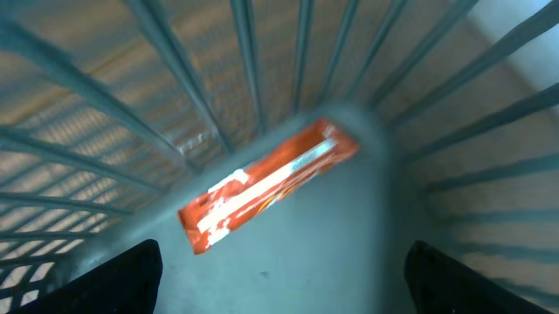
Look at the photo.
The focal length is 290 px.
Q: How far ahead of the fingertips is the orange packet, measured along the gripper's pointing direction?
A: ~154 mm
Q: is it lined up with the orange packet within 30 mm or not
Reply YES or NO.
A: NO
